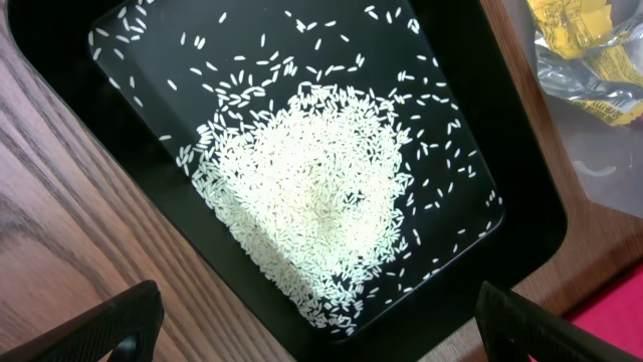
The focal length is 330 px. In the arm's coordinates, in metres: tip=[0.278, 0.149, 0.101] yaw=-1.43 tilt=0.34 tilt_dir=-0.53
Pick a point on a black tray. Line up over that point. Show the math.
Black tray: pixel (405, 332)
Going straight down, the gripper lands at: (281, 203)
Error right in the image ~ 0.080 m
Error up in the image ~ -0.089 m
Image right, in the arm's axes = (cos(yaw), sin(yaw)) = (cos(-1.43), sin(-1.43)) = (0.140, -0.990)
Image up, in the arm's axes = (-sin(yaw), cos(yaw)) = (0.990, 0.140)
Move = error right * image right + error up * image up = 0.080 * (0.140, -0.990) + (-0.089) * (0.990, 0.140) = (-0.077, -0.092) m
Goal = tip + move = (0.278, 0.149) + (-0.077, -0.092) = (0.201, 0.057) m
Distance to move = sqrt((-0.077)**2 + (-0.092)**2) = 0.120 m
Lined up before moving (within 0.02 m)? 0.120 >= 0.02, so no
